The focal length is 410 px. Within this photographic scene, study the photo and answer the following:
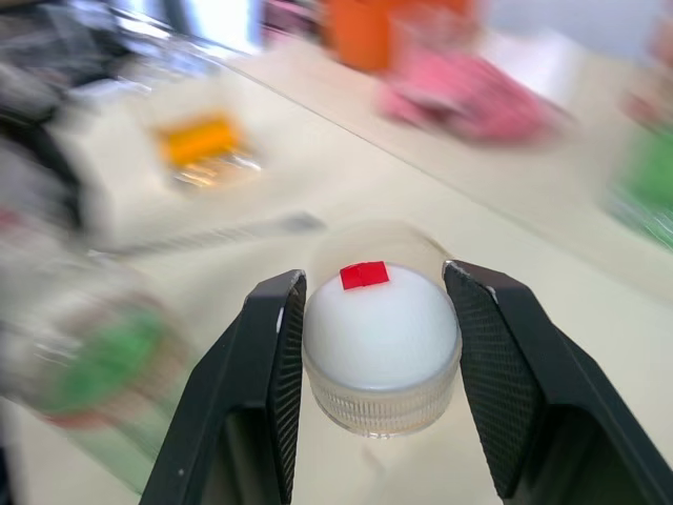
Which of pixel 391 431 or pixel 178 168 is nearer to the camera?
pixel 391 431

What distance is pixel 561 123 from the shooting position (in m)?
0.434

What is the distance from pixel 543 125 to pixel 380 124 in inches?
6.77

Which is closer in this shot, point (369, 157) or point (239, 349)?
point (239, 349)

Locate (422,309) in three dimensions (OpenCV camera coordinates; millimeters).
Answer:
(19, 14, 90)

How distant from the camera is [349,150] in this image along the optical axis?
433 millimetres

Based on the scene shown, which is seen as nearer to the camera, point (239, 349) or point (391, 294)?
point (239, 349)

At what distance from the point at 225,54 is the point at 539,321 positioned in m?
0.718

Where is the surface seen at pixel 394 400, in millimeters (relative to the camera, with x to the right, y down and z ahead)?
(11, 30, 81)

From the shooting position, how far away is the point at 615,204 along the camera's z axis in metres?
0.336

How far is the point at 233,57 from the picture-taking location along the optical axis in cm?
65.5

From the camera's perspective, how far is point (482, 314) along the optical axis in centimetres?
8.0

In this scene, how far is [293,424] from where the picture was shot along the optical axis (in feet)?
0.249

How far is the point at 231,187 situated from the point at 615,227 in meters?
0.335

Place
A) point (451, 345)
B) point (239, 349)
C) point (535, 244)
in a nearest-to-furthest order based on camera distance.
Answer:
point (239, 349), point (451, 345), point (535, 244)

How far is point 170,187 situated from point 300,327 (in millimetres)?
363

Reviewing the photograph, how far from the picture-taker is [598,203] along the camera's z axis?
0.347 m

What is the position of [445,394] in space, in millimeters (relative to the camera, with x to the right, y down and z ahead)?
(23, 31, 88)

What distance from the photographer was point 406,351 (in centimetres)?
8.3

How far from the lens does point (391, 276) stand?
9.9 cm

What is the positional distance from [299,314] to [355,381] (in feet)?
0.066

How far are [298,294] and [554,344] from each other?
0.052 m

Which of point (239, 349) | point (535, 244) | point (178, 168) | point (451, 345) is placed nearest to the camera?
point (239, 349)
